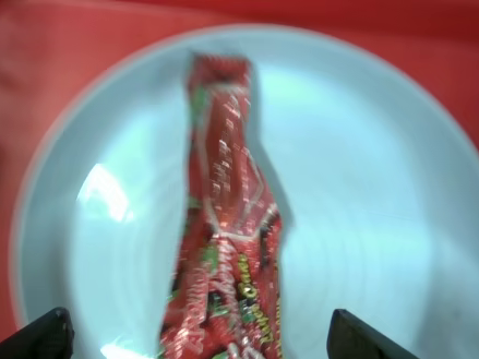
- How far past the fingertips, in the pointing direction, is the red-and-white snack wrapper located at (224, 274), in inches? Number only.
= 1.7
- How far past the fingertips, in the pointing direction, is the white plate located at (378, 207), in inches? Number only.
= 1.8
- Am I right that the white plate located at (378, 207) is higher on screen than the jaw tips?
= yes
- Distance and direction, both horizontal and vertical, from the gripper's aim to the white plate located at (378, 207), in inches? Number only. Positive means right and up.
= [+2.6, +0.5]
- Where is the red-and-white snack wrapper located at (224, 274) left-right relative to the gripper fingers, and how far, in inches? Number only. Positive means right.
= +0.4
